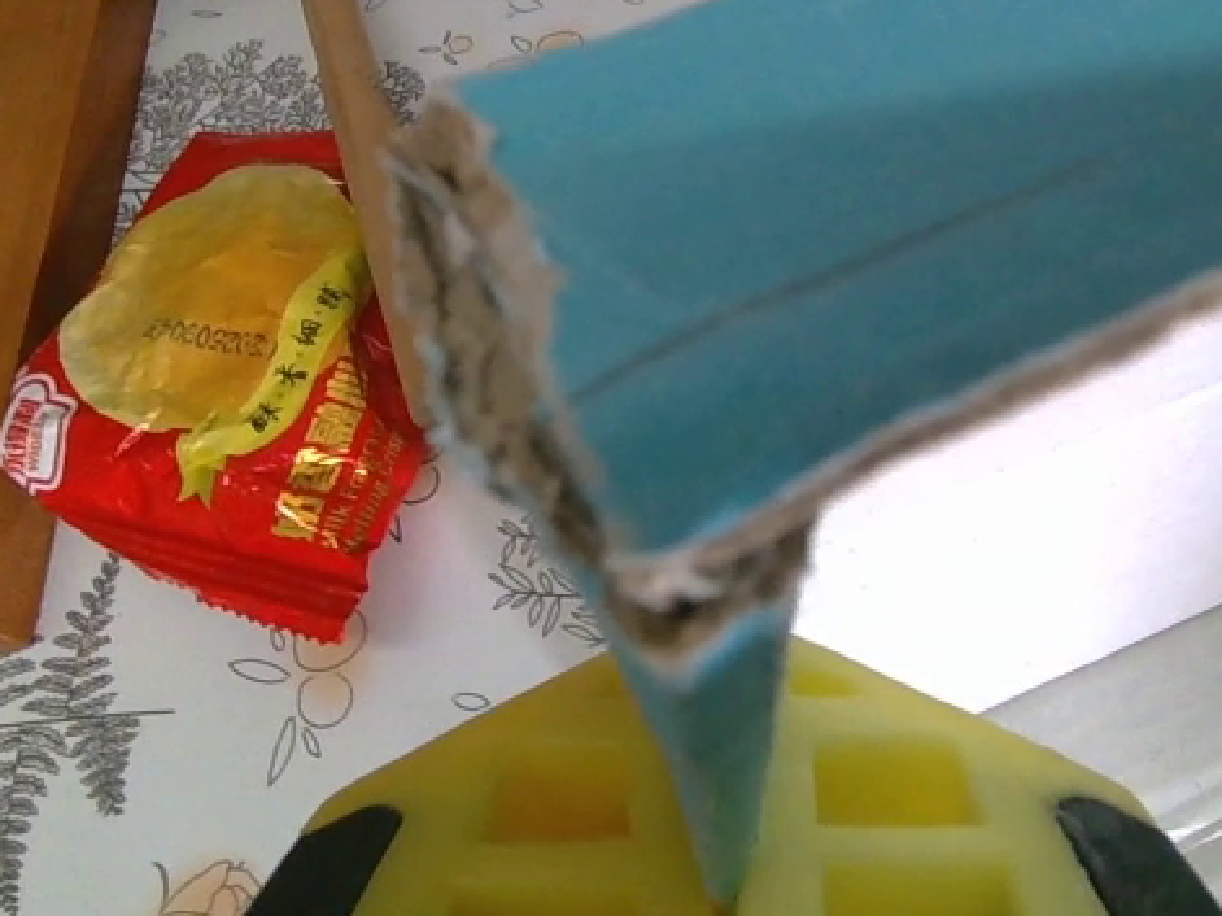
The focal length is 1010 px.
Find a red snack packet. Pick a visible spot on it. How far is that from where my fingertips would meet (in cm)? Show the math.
Where the fingertips would meet: pixel (731, 690), depth ≈ 9.4 cm
Red snack packet: pixel (211, 416), depth ≈ 16.8 cm
Forward = object depth − fingertip depth = 16.8 − 9.4 = 7.4 cm
Right of the fingertips ≈ -8.6 cm
Down from the fingertips ≈ -1.8 cm
Distance = √(forward² + right² + down²) = √(7.4² + (-8.6)² + (-1.8)²) = 11.5 cm
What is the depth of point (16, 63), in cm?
22.8
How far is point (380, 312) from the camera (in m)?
0.182
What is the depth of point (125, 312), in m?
0.182
